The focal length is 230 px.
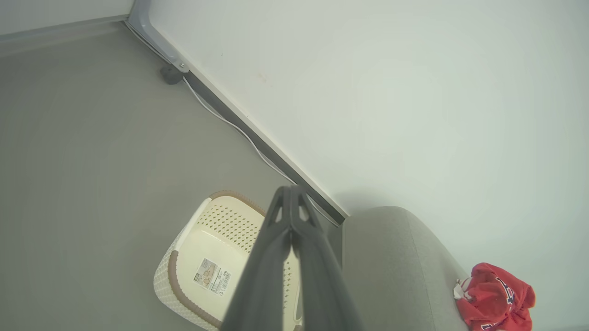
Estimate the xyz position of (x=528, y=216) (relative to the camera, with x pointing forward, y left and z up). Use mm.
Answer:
(839, -905, -161)

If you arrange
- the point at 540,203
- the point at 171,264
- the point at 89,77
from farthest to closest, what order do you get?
1. the point at 540,203
2. the point at 89,77
3. the point at 171,264

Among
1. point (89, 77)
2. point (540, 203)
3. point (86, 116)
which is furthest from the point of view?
point (540, 203)

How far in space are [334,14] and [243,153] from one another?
51.0 cm

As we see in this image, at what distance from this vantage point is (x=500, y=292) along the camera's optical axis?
1.656 ft

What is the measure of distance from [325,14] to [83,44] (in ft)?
2.125

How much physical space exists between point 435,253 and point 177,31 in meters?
1.040

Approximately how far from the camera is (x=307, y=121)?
79.2 cm

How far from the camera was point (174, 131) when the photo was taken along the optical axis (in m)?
0.647

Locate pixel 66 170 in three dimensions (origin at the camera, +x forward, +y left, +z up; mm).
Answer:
(417, 450, 9)

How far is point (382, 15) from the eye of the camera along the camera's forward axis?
0.562 metres

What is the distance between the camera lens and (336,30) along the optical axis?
1.980 ft

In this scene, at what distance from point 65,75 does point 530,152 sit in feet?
4.317

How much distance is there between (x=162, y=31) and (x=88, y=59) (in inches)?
9.44

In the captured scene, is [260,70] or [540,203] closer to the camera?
[260,70]

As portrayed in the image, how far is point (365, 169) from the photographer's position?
34.33 inches

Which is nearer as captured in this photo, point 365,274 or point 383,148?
point 365,274

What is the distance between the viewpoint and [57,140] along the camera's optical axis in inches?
16.86

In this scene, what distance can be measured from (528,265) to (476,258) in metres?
0.245

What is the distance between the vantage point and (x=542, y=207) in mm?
800

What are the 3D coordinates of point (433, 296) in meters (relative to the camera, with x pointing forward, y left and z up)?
(0.527, -0.328, -0.291)

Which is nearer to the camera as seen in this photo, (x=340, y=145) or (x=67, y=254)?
(x=67, y=254)

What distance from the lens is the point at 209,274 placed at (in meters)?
0.515
